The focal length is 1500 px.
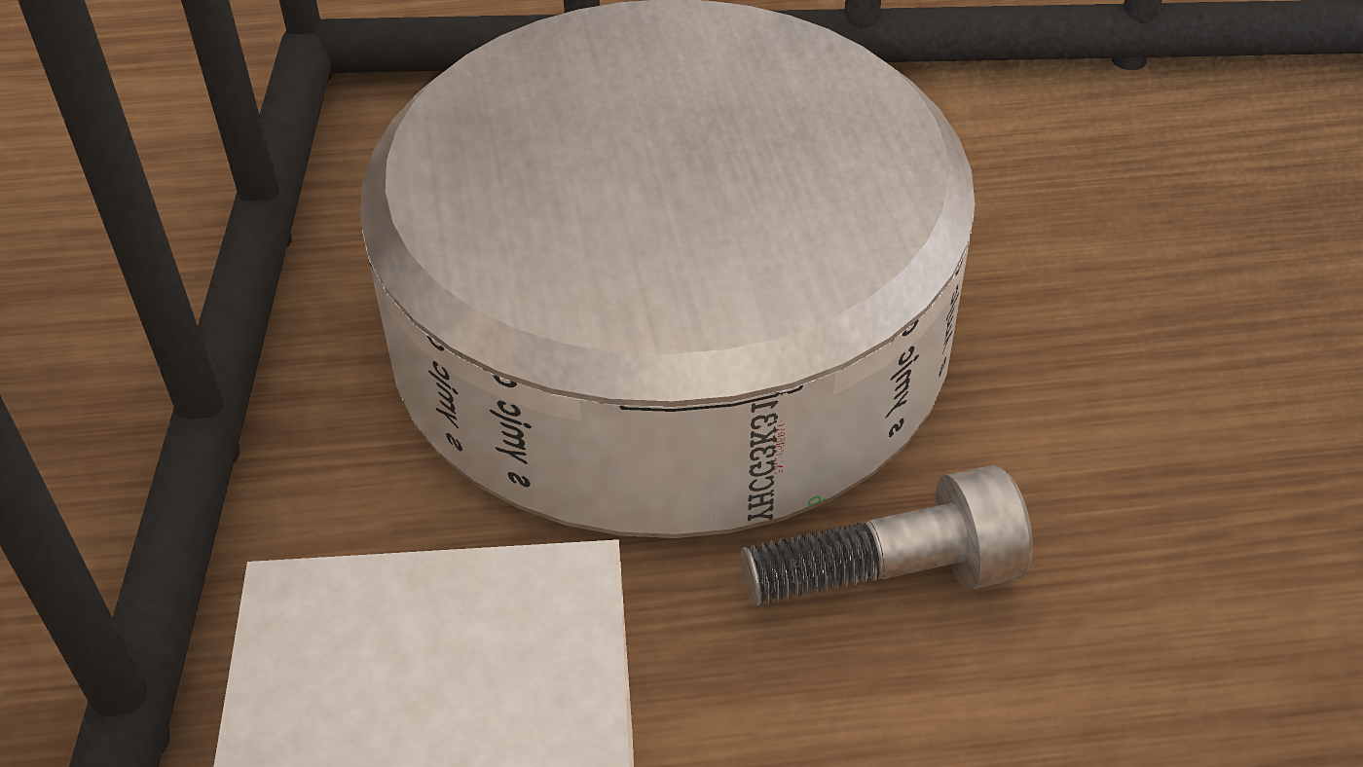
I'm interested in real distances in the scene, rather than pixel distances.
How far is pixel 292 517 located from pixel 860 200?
0.089 m

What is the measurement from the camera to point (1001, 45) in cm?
27.2

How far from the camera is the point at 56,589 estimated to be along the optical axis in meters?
0.157

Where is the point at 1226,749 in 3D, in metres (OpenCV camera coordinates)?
(0.066, 0.044, 0.182)

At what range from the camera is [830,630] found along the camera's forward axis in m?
0.195

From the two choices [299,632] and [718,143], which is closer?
[299,632]

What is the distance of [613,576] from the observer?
15.4 cm

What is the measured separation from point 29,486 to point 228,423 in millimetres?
62

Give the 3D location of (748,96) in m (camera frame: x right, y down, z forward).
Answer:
(0.010, -0.041, 0.215)

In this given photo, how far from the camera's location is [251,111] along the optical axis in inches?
8.95

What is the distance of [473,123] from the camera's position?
21.2 cm

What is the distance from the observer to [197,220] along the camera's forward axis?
252 millimetres

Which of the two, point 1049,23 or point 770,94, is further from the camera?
point 1049,23

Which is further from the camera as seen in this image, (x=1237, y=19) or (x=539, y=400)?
(x=1237, y=19)

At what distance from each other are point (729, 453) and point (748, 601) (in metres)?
0.022

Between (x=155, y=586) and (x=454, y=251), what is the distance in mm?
56

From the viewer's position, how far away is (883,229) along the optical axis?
19.5 cm
